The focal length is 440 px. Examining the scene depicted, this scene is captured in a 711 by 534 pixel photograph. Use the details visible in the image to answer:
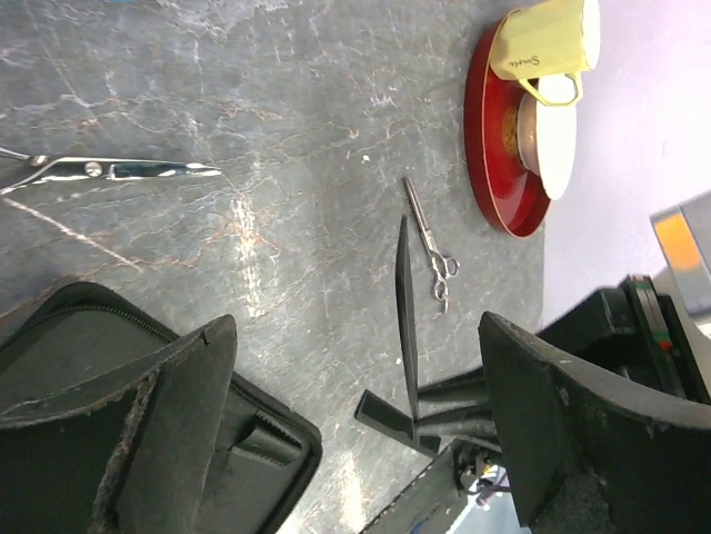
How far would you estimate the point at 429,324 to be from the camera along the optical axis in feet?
1.60

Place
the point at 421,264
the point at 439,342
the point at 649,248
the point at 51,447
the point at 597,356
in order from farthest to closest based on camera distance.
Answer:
the point at 649,248
the point at 439,342
the point at 421,264
the point at 597,356
the point at 51,447

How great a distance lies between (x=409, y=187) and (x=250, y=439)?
0.27 m

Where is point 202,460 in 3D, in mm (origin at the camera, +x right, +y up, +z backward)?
(-43, -52, -117)

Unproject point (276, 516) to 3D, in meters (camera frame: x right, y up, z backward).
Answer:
(-0.062, -0.179, -0.311)

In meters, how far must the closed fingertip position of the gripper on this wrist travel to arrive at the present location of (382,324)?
0.27

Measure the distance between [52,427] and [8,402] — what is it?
6.81 inches

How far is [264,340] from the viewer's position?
30.9cm

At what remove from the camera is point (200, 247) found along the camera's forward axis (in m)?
0.27

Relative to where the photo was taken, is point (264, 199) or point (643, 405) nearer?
point (643, 405)

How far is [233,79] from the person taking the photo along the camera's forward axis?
273 millimetres

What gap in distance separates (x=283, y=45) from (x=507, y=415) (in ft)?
0.93

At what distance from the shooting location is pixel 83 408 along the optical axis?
7.3cm

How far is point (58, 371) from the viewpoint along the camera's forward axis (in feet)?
0.66

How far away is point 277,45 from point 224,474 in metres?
0.29

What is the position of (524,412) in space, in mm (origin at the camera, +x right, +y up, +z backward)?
(40, -35, -106)

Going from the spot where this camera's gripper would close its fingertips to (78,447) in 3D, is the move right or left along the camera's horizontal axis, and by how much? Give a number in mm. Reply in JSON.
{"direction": "left", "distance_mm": 42}

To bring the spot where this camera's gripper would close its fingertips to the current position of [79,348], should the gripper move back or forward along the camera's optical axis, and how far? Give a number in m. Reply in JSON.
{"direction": "forward", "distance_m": 0.055}

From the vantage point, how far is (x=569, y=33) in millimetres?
459

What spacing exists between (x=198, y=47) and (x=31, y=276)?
6.08 inches

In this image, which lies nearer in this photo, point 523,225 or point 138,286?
point 138,286

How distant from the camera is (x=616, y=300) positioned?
0.582 ft

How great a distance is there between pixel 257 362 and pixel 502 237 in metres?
0.44

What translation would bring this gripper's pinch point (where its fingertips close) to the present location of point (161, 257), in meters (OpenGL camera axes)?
(-0.112, 0.025, -0.097)

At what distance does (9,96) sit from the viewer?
0.19 meters

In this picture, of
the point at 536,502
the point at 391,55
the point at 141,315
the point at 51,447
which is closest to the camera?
the point at 51,447

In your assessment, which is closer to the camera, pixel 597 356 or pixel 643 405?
pixel 643 405
